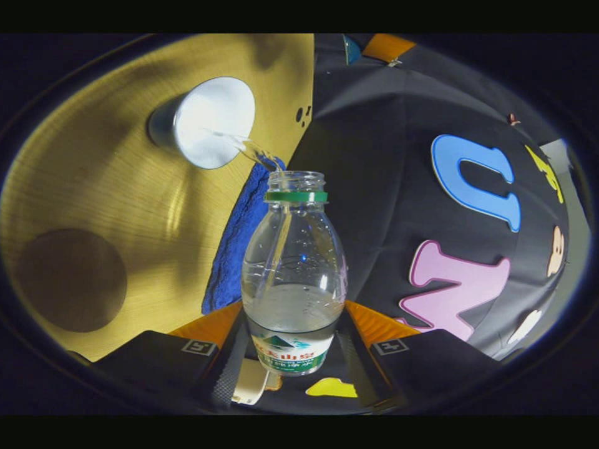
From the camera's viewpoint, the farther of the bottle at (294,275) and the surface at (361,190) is the surface at (361,190).
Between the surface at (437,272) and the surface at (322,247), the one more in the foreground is the surface at (322,247).
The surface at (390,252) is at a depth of 40.8 cm.
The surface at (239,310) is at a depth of 11.9 cm.
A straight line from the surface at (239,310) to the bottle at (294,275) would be 6.1 cm long.
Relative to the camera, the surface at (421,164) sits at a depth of 41.6 cm.
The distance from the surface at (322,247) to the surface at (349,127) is 54.7 cm.
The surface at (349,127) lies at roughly 49.0 cm from the camera.
